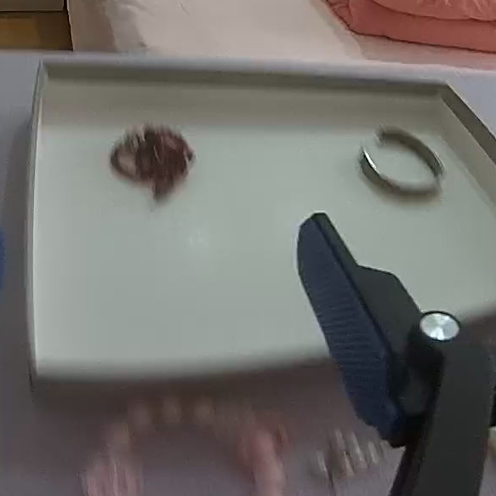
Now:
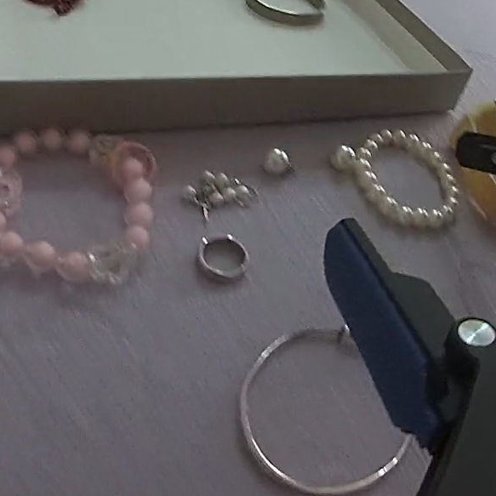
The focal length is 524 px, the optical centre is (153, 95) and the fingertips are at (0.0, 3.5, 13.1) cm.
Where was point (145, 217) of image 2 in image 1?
out of view
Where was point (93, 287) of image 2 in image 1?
out of view
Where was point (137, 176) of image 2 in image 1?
[268, 460]
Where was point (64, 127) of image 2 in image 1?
[183, 392]
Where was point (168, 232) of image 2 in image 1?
out of view
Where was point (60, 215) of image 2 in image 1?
out of view
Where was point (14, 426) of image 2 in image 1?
out of view
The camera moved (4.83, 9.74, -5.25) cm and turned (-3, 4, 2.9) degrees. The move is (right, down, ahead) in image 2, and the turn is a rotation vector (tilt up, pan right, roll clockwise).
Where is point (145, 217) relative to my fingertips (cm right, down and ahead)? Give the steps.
Same point in image 1: out of view, so can't triangulate
Depth by eye ≈ 21.4 cm
Right of the camera = (x − centre x) × depth / focal length = (145 − 153) × 21.4 / 524 = -0.3 cm
Down from the camera = (y − centre y) × depth / focal length = (217 − 95) × 21.4 / 524 = 5.0 cm
Offset = (right, down, depth) − fingertips = (-0.3, 5.0, 21.4) − (0.0, 3.5, 13.1) = (-0.3, 1.5, 8.3) cm
Is that point where the fingertips would close? no
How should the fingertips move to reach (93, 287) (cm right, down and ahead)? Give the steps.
Same point in image 1: out of view, so can't triangulate
Depth by eye ≈ 19.2 cm
Right of the camera ≈ -2.3 cm
Down from the camera ≈ 7.4 cm
Offset = (right, down, depth) − fingertips = (-2.3, 7.4, 19.2) − (0.0, 3.5, 13.1) = (-2.3, 3.9, 6.1) cm
Is that point where the fingertips would close? no
